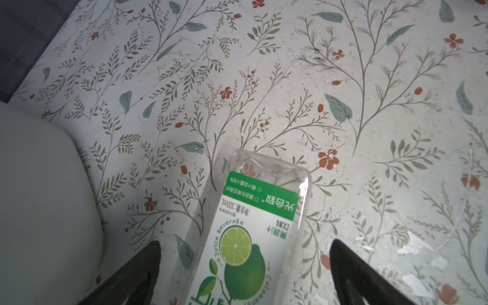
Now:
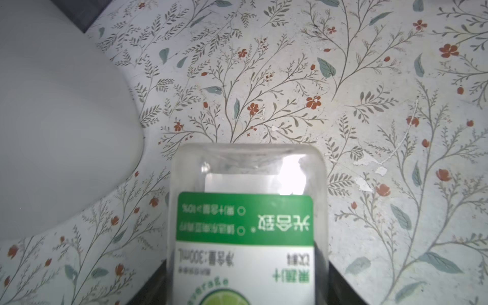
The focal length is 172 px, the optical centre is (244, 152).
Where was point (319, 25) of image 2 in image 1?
[322, 49]
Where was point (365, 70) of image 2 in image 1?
[391, 109]
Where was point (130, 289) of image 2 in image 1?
out of view
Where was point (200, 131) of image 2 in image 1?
[179, 210]
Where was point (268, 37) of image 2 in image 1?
[257, 69]
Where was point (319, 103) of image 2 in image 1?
[336, 160]
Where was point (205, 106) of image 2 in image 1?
[184, 172]
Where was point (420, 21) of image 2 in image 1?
[453, 36]
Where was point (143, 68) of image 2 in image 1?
[101, 121]
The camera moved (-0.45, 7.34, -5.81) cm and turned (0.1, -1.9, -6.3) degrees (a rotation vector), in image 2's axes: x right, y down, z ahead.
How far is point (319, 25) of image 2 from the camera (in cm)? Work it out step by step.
Same point in image 1: (322, 49)
Lens distortion: small, but non-square pixels can throw off triangulation
Depth ≈ 24.4 cm
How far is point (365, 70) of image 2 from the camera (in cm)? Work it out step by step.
Same point in image 1: (391, 109)
Lens distortion: small, but non-square pixels can throw off triangulation
Depth ≈ 21.3 cm
